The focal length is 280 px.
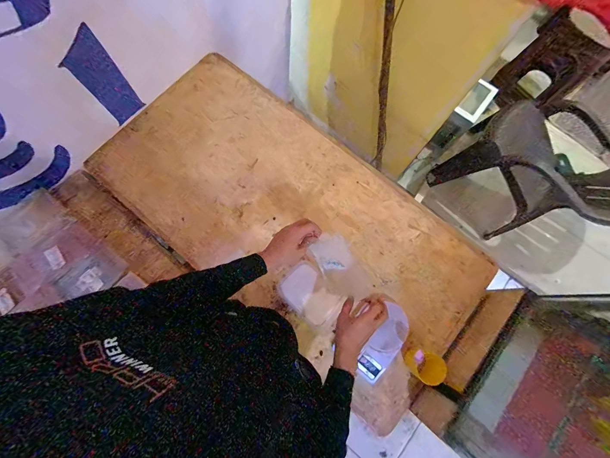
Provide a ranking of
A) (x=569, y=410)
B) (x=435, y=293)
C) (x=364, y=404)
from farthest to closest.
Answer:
(x=435, y=293)
(x=364, y=404)
(x=569, y=410)

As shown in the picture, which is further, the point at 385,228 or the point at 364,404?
the point at 385,228

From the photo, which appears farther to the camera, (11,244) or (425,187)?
(425,187)

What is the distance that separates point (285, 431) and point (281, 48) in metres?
1.32

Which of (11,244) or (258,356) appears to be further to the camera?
(11,244)

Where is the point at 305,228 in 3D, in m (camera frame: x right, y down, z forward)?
(0.000, -0.001, 0.572)

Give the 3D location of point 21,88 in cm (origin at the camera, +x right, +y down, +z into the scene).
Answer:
(-60.8, -30.1, 59.8)

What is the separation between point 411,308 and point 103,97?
1.05m

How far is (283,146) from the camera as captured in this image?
88.8 centimetres

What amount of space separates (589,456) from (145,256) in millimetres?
999

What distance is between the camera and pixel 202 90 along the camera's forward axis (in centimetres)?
94.1

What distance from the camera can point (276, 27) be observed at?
1.08m

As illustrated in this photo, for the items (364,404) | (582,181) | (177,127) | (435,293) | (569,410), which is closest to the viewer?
(569,410)

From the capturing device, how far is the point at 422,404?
2.306 ft

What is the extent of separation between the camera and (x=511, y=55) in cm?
157.6

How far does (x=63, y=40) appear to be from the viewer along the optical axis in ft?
1.93

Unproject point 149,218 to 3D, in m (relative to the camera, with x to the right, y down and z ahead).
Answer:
(-0.464, -0.031, 0.830)

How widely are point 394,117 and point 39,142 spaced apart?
1177mm

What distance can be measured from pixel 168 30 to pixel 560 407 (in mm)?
1284

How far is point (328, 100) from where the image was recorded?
137.4 cm

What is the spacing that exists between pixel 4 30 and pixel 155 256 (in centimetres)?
52.9

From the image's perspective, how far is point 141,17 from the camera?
722 millimetres

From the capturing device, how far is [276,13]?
1.02 m
